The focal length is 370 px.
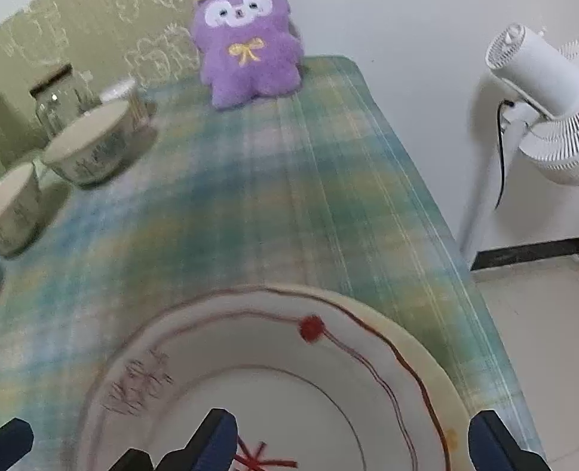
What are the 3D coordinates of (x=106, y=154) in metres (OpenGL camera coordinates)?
(-0.207, 0.100, -0.376)

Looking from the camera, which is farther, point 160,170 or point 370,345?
point 160,170

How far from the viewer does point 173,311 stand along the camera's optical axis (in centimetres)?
18.4

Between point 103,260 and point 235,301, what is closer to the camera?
point 235,301

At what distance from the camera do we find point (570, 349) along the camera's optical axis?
811mm

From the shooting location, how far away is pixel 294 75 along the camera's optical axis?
1.512ft

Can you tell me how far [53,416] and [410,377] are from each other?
0.257 meters

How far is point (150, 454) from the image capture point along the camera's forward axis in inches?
6.15

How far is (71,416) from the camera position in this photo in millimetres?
212

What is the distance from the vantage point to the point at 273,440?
0.155 meters

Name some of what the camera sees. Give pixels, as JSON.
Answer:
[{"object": "cream floral plate", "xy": [459, 447]}]

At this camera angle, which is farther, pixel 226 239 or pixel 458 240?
pixel 458 240

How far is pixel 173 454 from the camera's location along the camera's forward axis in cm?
8.0

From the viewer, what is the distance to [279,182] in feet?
1.094

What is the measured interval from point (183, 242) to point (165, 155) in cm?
16.6

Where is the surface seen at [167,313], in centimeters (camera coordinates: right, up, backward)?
(-6.5, -3.8, -18.4)

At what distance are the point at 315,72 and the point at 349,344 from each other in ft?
1.517

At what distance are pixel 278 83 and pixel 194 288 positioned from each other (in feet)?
1.005
